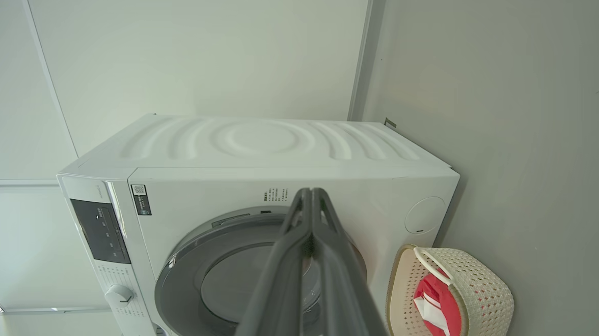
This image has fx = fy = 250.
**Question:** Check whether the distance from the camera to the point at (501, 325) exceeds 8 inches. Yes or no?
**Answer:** Yes

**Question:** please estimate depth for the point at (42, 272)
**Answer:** 100.5 centimeters

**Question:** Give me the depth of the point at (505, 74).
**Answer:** 42.1 centimeters

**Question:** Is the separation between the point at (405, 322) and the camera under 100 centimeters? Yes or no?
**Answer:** Yes

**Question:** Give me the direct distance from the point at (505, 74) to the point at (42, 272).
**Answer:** 166.4 centimeters

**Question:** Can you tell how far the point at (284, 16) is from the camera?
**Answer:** 81.8 centimeters

